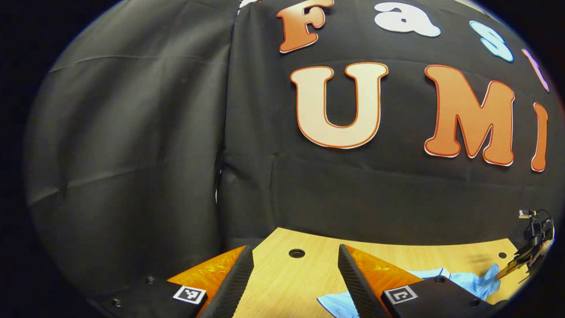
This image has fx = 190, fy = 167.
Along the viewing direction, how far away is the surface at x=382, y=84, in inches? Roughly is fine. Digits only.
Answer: 18
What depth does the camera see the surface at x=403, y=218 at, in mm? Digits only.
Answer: 497
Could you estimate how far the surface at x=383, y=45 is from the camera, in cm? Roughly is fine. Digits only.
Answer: 43
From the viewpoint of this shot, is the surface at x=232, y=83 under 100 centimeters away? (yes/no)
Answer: Yes
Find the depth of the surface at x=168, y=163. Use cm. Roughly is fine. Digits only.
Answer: 49
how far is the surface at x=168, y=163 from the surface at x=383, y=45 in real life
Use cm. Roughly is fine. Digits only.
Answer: 82
